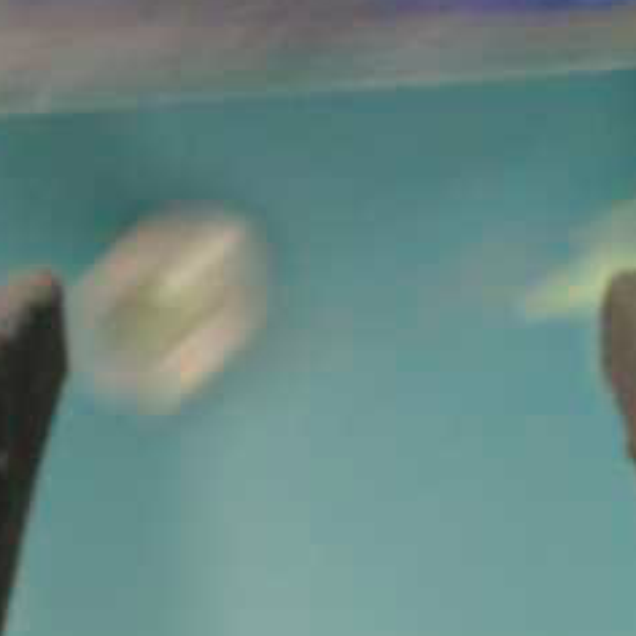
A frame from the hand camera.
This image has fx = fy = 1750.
Does the washer have a width larger than 50 millimetres? (Y/N) -> N.
